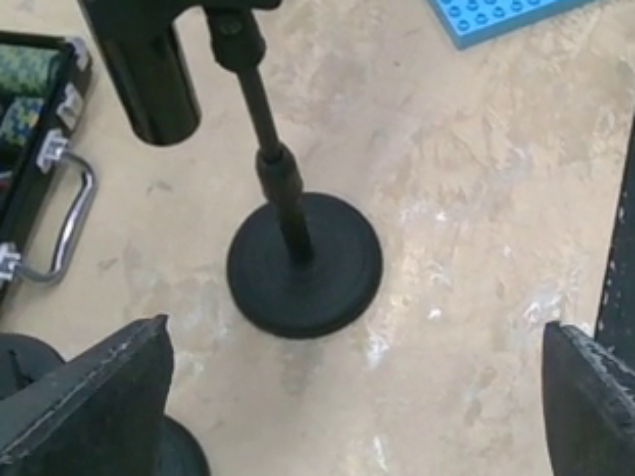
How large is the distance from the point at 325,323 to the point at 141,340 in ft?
1.545

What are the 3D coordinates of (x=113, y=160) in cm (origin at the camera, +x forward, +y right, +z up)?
(69.5, -15.6, 6.1)

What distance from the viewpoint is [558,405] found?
0.431 ft

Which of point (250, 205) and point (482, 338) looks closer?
point (482, 338)

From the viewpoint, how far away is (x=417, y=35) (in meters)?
0.721

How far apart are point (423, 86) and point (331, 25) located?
0.101 m

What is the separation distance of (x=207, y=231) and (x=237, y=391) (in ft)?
0.411

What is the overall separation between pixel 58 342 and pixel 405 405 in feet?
0.802

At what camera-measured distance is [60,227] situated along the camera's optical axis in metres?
0.664

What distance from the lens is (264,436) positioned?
0.583 metres

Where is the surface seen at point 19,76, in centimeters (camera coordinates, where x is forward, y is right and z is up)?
(69.1, -22.7, 12.4)

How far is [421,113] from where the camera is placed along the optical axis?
68.6 cm

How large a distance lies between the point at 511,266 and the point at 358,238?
11.1cm

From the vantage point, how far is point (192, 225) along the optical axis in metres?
0.662

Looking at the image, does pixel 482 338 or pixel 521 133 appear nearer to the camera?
pixel 482 338

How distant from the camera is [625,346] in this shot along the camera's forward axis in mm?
579

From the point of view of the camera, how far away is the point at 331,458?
0.571m

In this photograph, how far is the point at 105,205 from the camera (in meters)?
0.677

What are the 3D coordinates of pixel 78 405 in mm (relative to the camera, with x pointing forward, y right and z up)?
(108, -28, -20)

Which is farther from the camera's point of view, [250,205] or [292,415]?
[250,205]

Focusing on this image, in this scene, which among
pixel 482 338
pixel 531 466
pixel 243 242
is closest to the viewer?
pixel 531 466

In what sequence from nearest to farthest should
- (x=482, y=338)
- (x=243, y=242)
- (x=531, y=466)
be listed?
(x=531, y=466) < (x=482, y=338) < (x=243, y=242)

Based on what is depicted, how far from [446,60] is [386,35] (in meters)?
0.055
